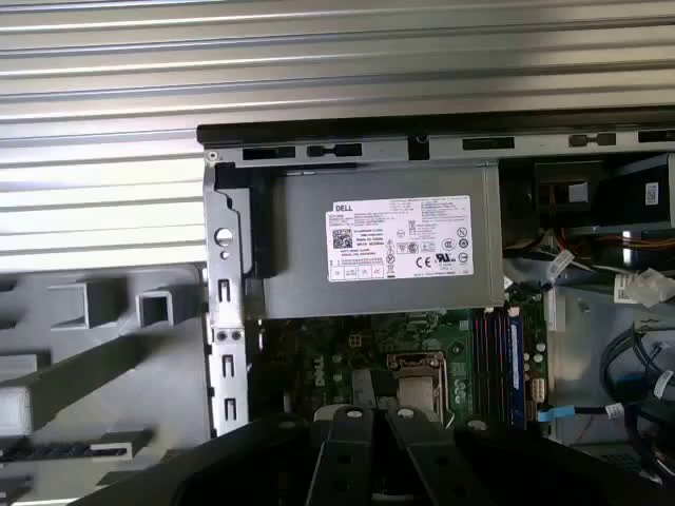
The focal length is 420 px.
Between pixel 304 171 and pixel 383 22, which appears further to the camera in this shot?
pixel 383 22

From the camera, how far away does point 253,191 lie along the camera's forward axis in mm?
211

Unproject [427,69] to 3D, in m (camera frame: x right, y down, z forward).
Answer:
(0.080, -0.168, 0.371)

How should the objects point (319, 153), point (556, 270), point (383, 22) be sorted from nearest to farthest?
point (319, 153) → point (556, 270) → point (383, 22)

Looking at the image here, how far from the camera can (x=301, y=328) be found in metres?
0.367

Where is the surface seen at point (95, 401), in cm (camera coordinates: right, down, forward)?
(-22.0, 13.0, 37.3)

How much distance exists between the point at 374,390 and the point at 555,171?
6.27 inches

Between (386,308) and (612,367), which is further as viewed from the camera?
(612,367)

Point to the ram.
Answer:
(515, 365)

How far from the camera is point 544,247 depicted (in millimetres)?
368

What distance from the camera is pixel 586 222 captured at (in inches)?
11.85

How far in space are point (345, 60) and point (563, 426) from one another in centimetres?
39.2

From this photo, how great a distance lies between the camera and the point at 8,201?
1.238 feet

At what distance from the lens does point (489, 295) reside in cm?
22.4

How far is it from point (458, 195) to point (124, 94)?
0.320 metres

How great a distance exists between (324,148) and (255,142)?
0.115ft

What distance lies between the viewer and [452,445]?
95mm

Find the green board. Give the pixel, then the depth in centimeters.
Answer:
(315, 365), 36.8 centimeters

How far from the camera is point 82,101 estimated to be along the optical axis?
0.375 metres
